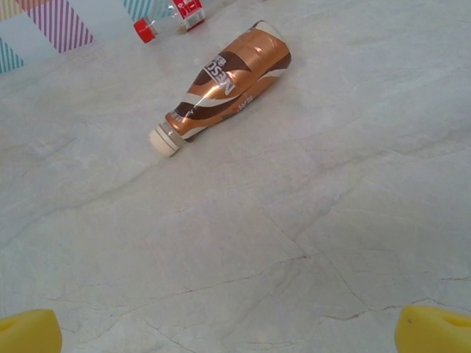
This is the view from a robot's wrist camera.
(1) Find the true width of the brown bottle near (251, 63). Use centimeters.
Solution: 5.5 cm
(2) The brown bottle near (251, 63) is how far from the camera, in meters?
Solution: 0.316 m
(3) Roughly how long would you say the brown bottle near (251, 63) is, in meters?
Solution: 0.165 m
